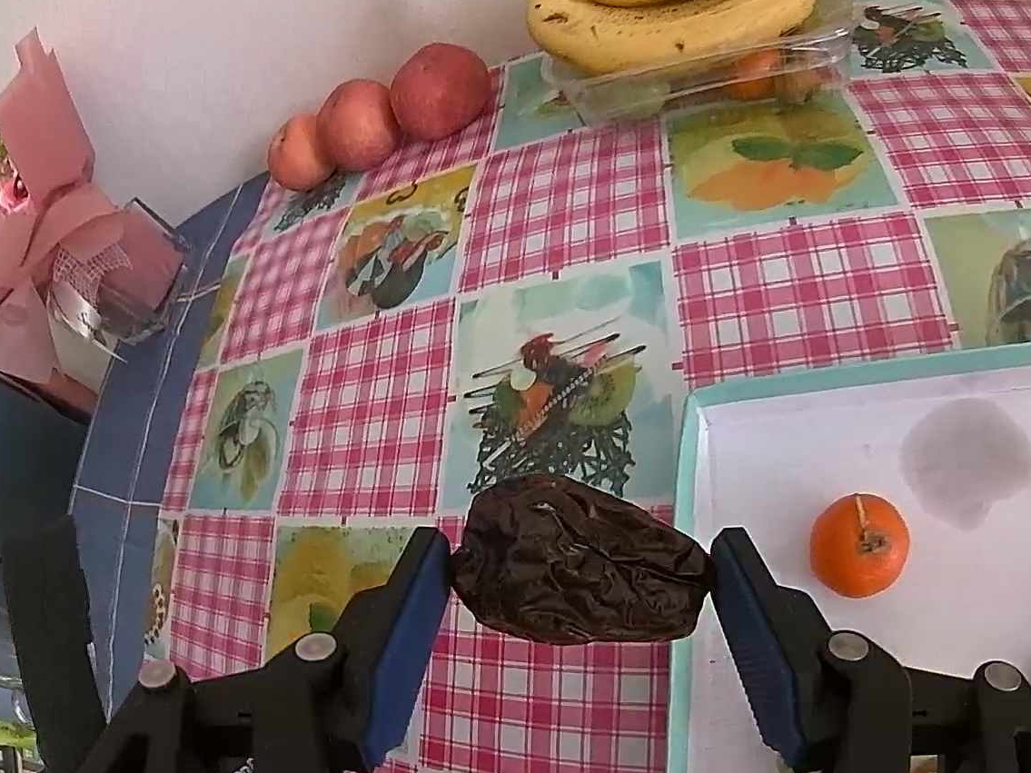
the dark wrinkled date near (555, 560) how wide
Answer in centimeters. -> approx. 3.3 centimeters
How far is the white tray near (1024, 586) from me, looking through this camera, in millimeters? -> approx. 150 millimeters
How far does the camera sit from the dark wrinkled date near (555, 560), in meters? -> approx. 0.104 meters
